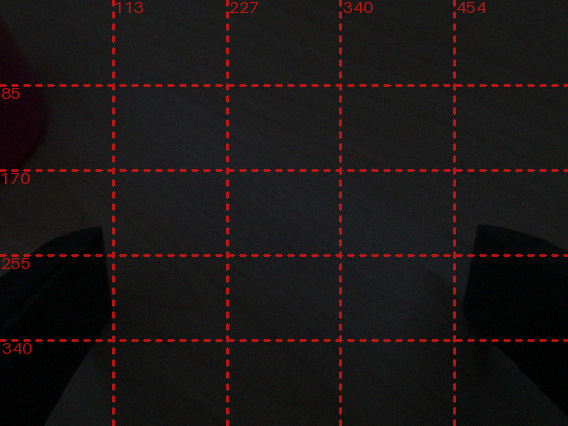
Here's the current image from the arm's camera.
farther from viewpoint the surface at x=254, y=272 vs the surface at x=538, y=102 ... the surface at x=538, y=102
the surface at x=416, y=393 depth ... 91 mm
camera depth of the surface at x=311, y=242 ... 106 mm
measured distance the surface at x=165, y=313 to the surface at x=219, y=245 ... 22 mm
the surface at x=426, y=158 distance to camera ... 122 mm
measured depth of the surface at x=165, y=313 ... 94 mm
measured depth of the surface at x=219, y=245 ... 104 mm
